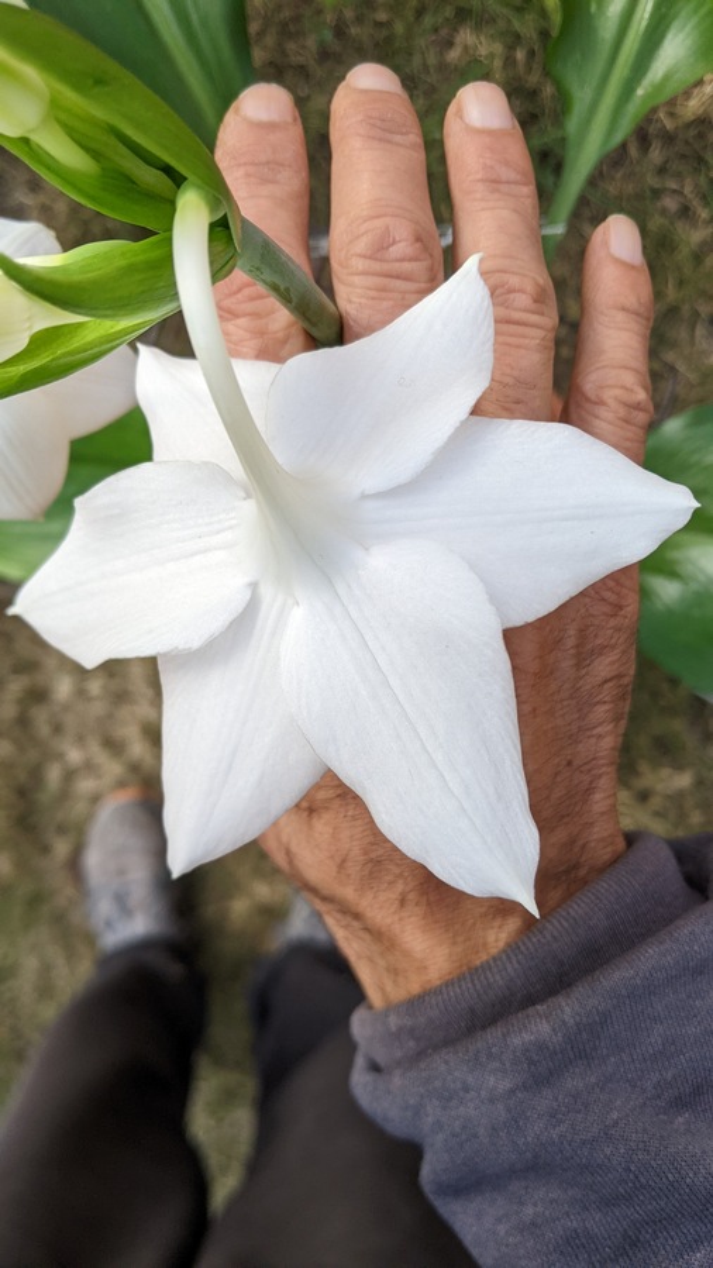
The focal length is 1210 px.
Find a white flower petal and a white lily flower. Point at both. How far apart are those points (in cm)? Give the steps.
White flower petal: pixel (419, 712), depth ~ 23.0 cm
White lily flower: pixel (347, 579), depth ~ 23.8 cm
Gap in the image plane ~ 2.9 cm
Depth gap = 23.8 - 23.0 = 0.8 cm
Straight-line distance = sqrt(gap in the image plane**2 + depth gap**2) = sqrt(2.9**2 + 0.8**2) = 3.0 cm
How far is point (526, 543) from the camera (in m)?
0.236
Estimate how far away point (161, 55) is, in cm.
35.4
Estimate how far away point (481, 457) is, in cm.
23.8
